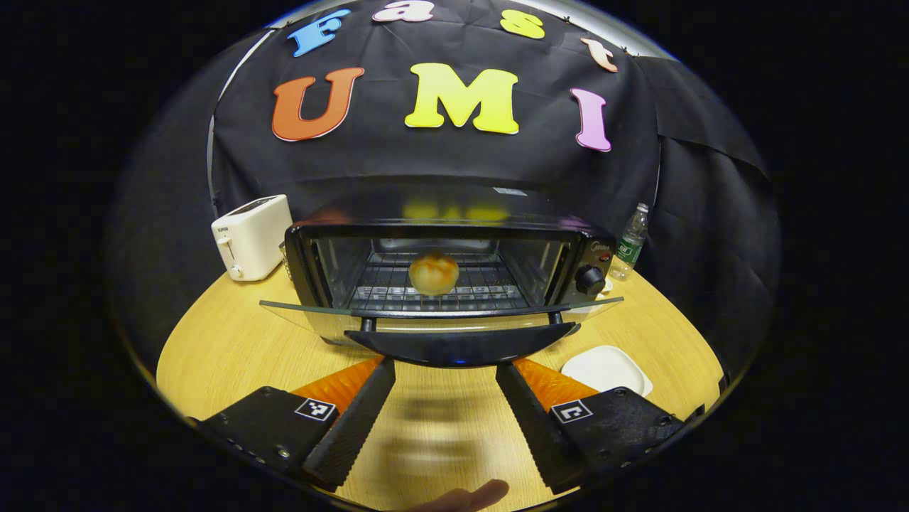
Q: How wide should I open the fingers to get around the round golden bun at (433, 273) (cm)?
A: about 6.1 centimeters
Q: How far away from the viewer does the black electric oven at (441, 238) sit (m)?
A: about 0.171 meters
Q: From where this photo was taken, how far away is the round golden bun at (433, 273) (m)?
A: about 0.264 meters
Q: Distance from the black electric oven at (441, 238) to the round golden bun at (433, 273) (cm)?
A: about 10.1 centimeters
